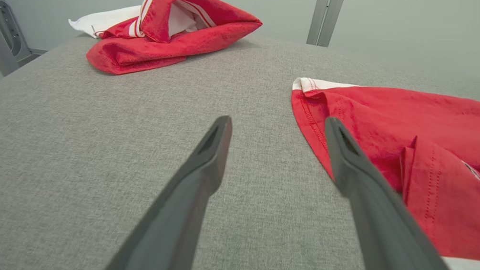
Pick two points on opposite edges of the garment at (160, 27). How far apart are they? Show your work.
Actual size ≈ 17.4 cm
Opposite edges: (90, 62), (218, 0)
Size in the image = √((218 − 90)² + (62 − 0)²) = 142 px
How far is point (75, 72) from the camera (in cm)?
26.2
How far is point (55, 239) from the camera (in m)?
0.14
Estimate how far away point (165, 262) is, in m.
0.05
